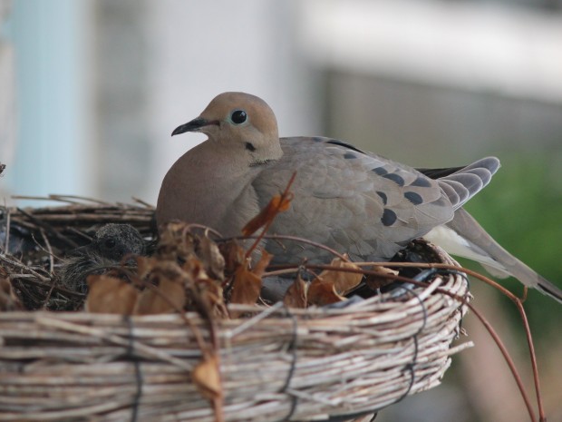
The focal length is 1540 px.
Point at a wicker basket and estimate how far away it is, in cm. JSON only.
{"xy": [151, 355], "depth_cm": 76.6}
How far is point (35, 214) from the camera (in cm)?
109.6
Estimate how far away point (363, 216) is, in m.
1.00
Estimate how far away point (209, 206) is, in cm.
101.2
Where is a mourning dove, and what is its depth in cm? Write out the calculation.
Location: (101, 254)
Edges: (61, 280), (137, 230)
Span in pixels = √((137 - 61)² + (280 - 230)²) = 91 px
True span ≈ 6.1 cm
Distance = focal length · true span / span in pixels = 1540 · 6.1 / 91 = 103.2 cm
